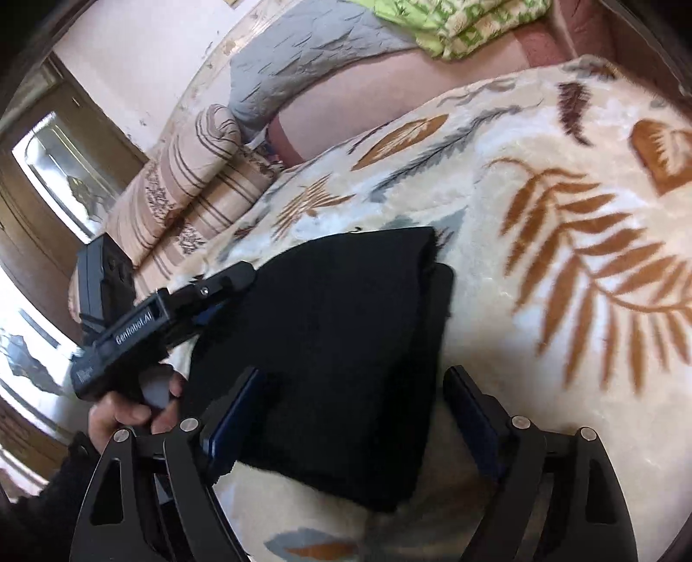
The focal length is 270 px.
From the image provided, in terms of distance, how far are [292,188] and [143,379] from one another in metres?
0.409

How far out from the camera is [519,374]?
0.302 feet

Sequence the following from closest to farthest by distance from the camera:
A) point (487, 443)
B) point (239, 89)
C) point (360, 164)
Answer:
point (487, 443) < point (360, 164) < point (239, 89)

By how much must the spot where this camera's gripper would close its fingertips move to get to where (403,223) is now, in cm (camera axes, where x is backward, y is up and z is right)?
(-7.9, 9.7, 4.0)

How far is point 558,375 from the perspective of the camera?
0.081 m

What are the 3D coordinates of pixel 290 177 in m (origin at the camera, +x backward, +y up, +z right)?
(-0.555, 0.275, -0.142)

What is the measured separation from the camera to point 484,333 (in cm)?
11.2

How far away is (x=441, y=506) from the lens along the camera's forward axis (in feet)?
0.260

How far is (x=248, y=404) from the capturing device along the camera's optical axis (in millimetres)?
94

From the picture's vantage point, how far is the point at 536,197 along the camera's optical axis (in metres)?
0.120

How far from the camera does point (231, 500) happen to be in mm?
144

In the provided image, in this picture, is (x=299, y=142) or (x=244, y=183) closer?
(x=244, y=183)

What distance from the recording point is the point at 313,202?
328mm

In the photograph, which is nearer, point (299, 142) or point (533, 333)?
point (533, 333)

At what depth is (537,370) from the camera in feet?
0.288

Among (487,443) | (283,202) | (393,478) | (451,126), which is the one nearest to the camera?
(487,443)

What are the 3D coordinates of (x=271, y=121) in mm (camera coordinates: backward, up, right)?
(-613, 504, -231)

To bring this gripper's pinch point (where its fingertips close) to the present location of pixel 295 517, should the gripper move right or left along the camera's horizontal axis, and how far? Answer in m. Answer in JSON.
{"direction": "left", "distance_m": 0.034}

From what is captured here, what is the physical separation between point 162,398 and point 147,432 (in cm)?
3.2

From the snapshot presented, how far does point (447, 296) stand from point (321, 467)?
10.3 cm

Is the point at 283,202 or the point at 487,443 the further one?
the point at 283,202

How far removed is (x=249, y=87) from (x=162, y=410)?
2.491ft

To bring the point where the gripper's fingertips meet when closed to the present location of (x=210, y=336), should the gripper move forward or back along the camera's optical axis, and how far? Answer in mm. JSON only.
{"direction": "forward", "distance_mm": 41}

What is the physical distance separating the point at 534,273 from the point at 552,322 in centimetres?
2.8

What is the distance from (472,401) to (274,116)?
79.3 cm

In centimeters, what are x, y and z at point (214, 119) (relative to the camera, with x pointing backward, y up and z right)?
(-43.1, 39.3, -30.4)

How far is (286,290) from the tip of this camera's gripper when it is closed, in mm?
66
